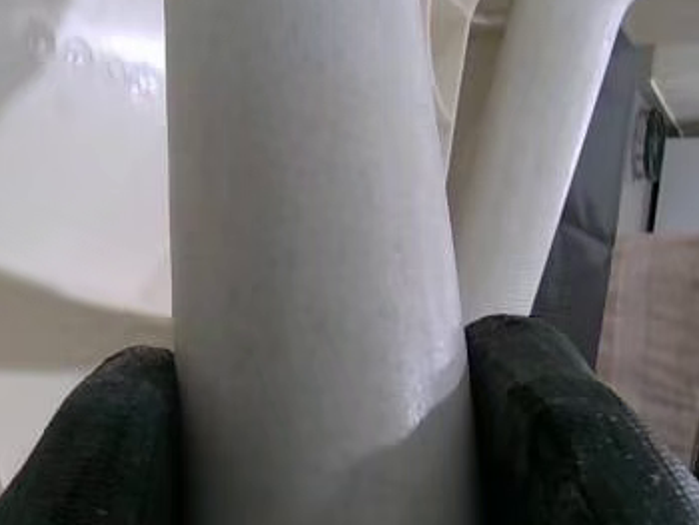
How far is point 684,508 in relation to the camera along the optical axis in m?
0.064

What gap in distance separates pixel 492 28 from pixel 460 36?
0.021 m

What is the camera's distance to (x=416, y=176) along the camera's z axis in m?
0.095

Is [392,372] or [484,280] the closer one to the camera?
[392,372]

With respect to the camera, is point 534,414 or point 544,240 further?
point 544,240

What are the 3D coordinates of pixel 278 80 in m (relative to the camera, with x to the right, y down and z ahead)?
(-0.008, -0.020, 0.091)

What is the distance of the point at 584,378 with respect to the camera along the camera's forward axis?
80 mm

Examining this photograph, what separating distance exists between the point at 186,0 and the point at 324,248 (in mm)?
38

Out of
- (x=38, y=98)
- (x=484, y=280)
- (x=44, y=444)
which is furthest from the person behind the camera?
(x=484, y=280)

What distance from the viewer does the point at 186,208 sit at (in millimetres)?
93

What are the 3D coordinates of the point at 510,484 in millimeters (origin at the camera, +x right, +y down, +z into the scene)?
(15, 21, 78)

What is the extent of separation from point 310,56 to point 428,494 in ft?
0.160

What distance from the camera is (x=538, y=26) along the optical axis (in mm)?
291

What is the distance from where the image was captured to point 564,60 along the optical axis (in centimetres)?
29.0

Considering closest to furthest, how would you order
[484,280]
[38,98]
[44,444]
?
1. [44,444]
2. [38,98]
3. [484,280]

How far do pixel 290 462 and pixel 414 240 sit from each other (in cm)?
2.8

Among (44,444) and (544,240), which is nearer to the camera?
(44,444)

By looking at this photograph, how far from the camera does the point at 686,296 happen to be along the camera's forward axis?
3.943 feet

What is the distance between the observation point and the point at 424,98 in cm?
10.2

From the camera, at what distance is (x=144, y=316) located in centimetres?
20.1

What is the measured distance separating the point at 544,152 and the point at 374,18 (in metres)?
0.199

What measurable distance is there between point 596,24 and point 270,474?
0.837 feet

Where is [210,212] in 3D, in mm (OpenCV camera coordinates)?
(-15, -5, 89)
